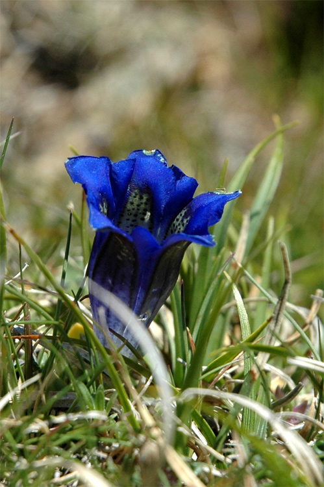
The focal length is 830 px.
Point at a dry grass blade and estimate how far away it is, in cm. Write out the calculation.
Pixel: (146, 349)
Opposite edges: (93, 281), (171, 442)
Span in the image = sqrt((171 - 93)**2 + (442 - 281)**2) = 179 px
Real span ~ 4.0 cm
Distance from the camera = focal length * real span / span in the image = 830 * 4.0 / 179 = 18.5 cm
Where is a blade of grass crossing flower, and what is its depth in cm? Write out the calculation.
Pixel: (87, 326)
Opposite edges: (7, 224), (137, 429)
Span in the image = sqrt((137 - 7)**2 + (429 - 224)**2) = 243 px
Real span ~ 5.6 cm
Distance from the camera = focal length * real span / span in the image = 830 * 5.6 / 243 = 19.1 cm
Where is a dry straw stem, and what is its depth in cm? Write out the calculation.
Pixel: (276, 314)
Opposite edges: (257, 375), (286, 247)
Span in the image = sqrt((286 - 257)**2 + (375 - 247)**2) = 131 px
Real span ~ 3.2 cm
Distance from the camera = focal length * real span / span in the image = 830 * 3.2 / 131 = 20.3 cm
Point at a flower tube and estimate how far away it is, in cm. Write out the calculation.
Pixel: (141, 230)
Opposite edges: (124, 352), (153, 150)
Span in the image = sqrt((153 - 124)**2 + (352 - 150)**2) = 204 px
Real span ~ 5.1 cm
Distance from the camera = focal length * real span / span in the image = 830 * 5.1 / 204 = 20.8 cm
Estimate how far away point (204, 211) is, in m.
0.204
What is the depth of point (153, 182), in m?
0.220
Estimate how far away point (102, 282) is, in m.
0.208
